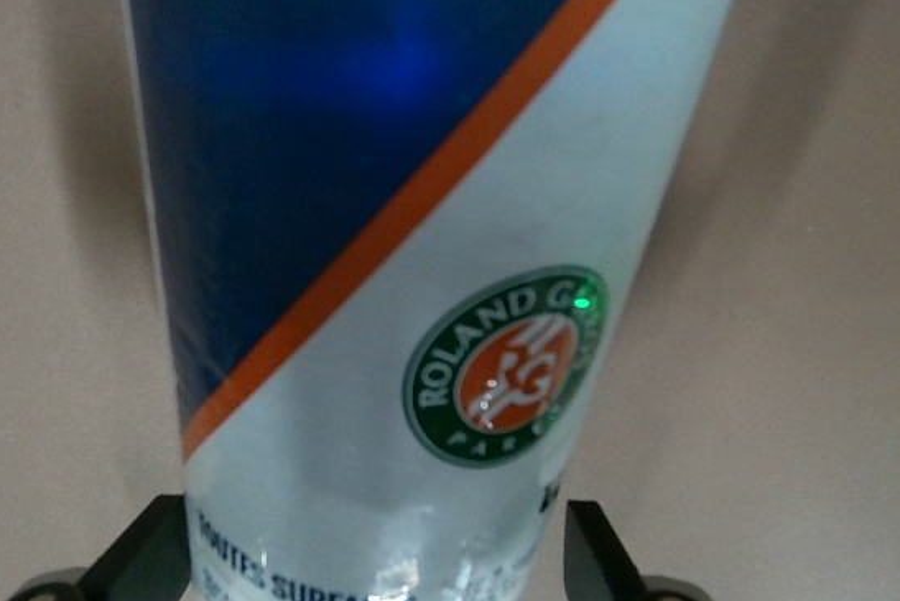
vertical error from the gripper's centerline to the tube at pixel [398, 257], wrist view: Up 75mm
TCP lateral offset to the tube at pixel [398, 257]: Right 9mm
